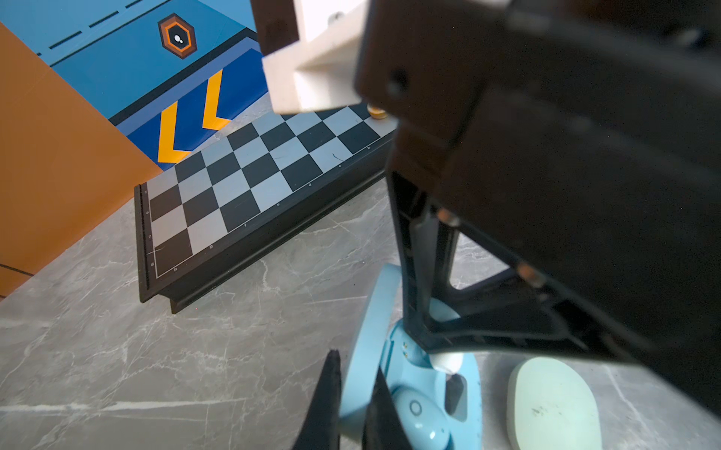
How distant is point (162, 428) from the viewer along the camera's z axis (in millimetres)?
200

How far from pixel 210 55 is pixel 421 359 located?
0.464 metres

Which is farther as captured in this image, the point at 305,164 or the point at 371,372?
the point at 305,164

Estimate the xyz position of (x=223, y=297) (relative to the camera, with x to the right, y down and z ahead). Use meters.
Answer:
(-0.127, 0.071, 0.250)

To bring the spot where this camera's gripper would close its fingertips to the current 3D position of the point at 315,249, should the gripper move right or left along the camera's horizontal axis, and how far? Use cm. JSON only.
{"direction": "left", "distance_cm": 3.6}

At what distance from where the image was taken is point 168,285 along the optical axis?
222 millimetres

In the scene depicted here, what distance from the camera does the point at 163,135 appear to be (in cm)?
37.9

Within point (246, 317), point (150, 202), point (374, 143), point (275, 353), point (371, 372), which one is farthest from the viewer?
point (150, 202)

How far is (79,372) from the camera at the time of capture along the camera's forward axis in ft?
0.784

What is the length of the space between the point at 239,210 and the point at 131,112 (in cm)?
24.1

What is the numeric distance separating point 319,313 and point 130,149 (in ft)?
1.178

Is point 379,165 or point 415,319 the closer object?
point 415,319

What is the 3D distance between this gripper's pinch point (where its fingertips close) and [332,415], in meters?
0.030

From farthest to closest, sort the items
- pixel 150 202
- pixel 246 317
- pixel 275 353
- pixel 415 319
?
pixel 150 202 → pixel 246 317 → pixel 275 353 → pixel 415 319

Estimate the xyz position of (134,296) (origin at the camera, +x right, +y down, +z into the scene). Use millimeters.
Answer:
(-233, 77, 272)

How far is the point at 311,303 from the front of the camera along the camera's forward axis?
0.750 feet

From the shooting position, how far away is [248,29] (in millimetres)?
403

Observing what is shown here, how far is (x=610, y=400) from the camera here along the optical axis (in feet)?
0.525

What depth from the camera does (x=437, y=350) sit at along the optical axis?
10.0cm

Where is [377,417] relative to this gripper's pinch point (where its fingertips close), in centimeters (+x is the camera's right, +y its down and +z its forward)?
(0.7, -0.4, -3.1)

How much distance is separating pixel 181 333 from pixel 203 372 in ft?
0.151

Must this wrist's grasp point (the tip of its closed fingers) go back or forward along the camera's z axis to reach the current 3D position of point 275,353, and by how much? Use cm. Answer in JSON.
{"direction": "forward", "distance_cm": 11.9}

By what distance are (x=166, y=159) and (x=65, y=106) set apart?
4.58 inches

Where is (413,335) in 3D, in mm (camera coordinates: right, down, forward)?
(27, 46, 109)

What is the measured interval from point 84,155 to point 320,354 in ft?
1.265

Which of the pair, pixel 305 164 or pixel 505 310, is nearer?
pixel 505 310

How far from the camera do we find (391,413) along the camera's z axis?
0.212 ft
